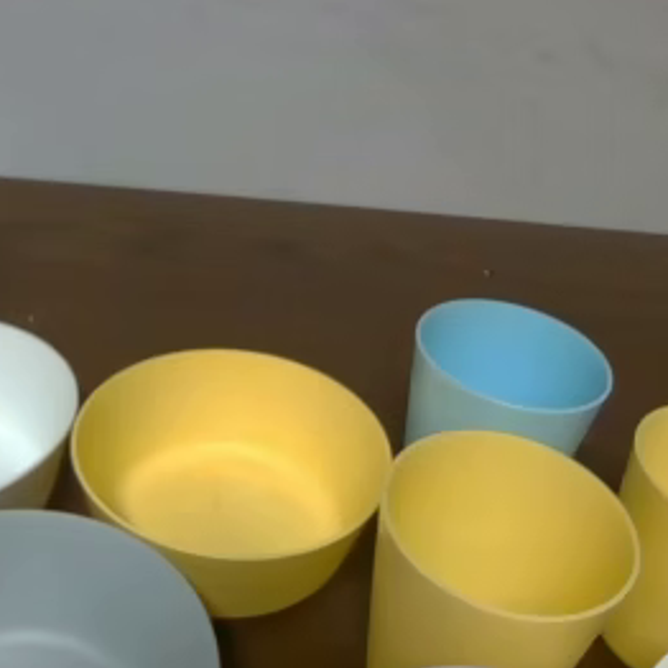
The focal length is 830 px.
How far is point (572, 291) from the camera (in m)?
0.558
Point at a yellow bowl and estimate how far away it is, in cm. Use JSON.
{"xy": [230, 450], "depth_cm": 36.6}
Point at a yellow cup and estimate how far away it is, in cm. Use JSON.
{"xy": [508, 557], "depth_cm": 28.3}
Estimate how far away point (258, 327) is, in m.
0.464
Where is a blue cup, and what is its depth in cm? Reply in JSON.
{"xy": [513, 373], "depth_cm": 35.3}
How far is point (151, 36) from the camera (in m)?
0.544
